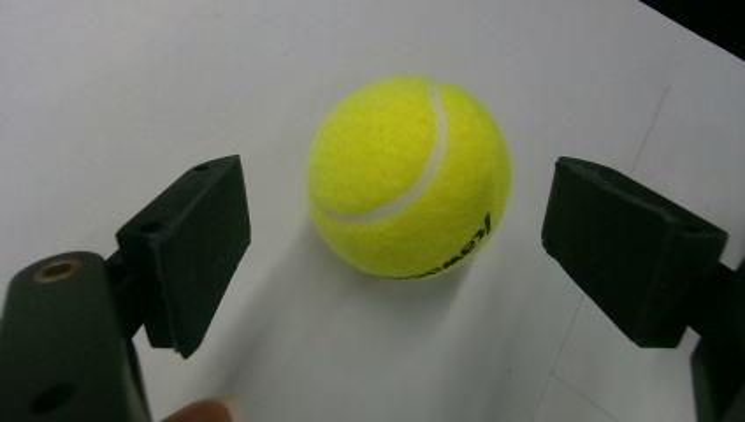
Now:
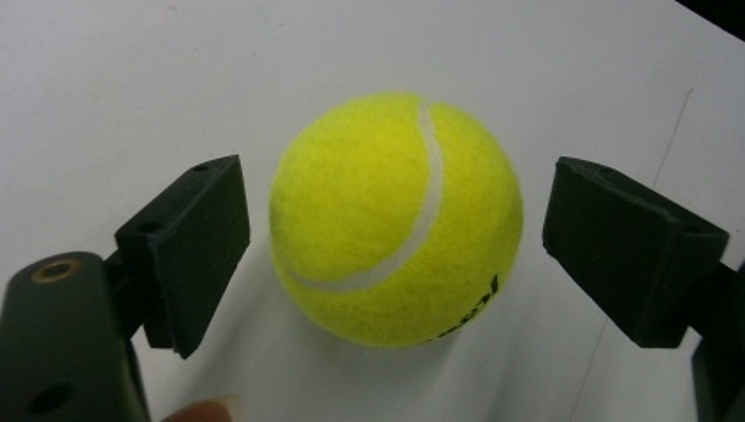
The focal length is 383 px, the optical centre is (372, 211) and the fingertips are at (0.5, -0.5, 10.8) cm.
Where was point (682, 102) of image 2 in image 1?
[660, 98]
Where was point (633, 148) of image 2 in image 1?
[614, 137]
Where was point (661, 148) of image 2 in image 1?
[640, 138]
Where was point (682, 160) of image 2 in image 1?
[659, 149]
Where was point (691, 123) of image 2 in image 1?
[667, 117]
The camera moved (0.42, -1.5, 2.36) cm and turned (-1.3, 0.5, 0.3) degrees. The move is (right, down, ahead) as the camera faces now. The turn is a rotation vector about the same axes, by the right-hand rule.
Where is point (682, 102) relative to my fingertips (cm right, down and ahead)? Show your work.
Same point in image 1: (660, 98)
Lens distortion: small
Corrected for the turn = (660, 98) rotated by (1.3, -0.5, -0.3) degrees = (656, 88)
Shift in x = 656 - 682 = -26 px
Pixels from centre = 656 - 372 = 284 px
Depth = (focal length * move right - pixels from centre * move ahead) / shift = (383 * 0.42 - 284 * 2.36) / (-26) = (160.86 - 670.24) / (-26) = -509.38 / (-26) = 19.6 cm
Right of the camera ~ 16.1 cm
Down from the camera ~ -5.6 cm
Offset = (right, down, depth) - fingertips = (16.1, -5.6, 19.6) - (0.5, -0.5, 10.8) = (15.6, -5.1, 8.8) cm
Between the fingers? no
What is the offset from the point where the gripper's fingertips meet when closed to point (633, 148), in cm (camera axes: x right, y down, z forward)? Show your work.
Same point in image 1: (614, 137)
Lens distortion: small
Corrected for the turn = (614, 137) rotated by (1.3, -0.5, -0.3) degrees = (610, 127)
Shift in x = 610 - 633 = -23 px
Pixels from centre = 610 - 372 = 238 px
Depth = (focal length * move right - pixels from centre * move ahead) / shift = (383 * 0.42 - 238 * 2.36) / (-23) = (160.86 - 561.68) / (-23) = -400.82 / (-23) = 17.4 cm
Right of the camera = (x - centre x) * depth / focal length = (633 - 372) * 17.4 / 383 = 11.9 cm
Down from the camera = (y - centre y) * depth / focal length = (148 - 211) * 17.4 / 383 = -2.9 cm
Offset = (right, down, depth) - fingertips = (11.9, -2.9, 17.4) - (0.5, -0.5, 10.8) = (11.4, -2.4, 6.6) cm
Between the fingers? no
